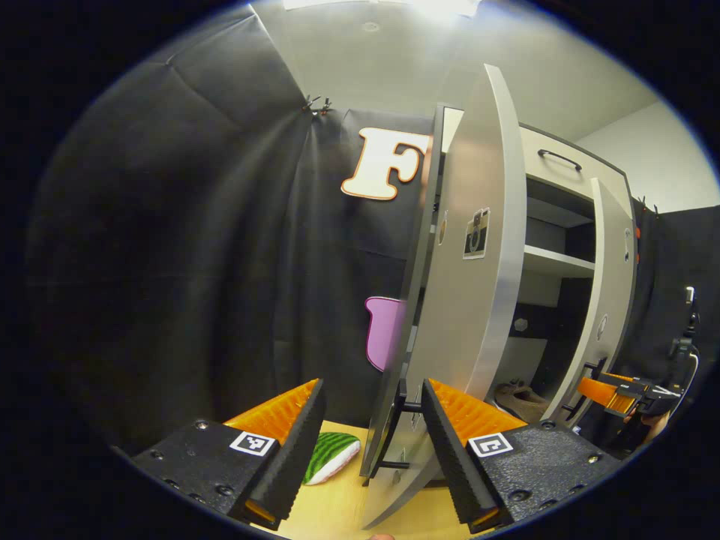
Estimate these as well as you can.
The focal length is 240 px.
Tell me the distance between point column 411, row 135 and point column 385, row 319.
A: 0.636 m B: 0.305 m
A
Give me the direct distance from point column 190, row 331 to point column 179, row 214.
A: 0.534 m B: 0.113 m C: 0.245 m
C
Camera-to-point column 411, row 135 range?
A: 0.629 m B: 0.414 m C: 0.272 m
A
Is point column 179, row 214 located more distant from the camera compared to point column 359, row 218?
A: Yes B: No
B
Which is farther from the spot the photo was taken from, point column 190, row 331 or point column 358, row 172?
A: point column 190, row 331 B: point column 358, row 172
B
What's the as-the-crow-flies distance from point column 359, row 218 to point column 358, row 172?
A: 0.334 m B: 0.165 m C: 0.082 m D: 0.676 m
B
